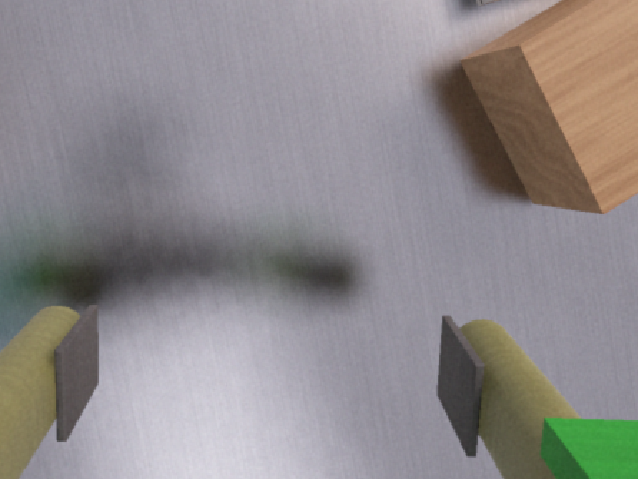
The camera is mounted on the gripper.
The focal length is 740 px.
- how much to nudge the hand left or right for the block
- 7.9 centimetres to the right
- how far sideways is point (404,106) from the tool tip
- 3.6 centimetres to the right
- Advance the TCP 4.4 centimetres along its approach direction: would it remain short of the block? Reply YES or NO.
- NO
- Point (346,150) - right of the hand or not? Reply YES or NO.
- YES
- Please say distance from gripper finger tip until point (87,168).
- 6.7 centimetres
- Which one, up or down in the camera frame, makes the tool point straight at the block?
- up
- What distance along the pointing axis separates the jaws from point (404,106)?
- 5.2 centimetres
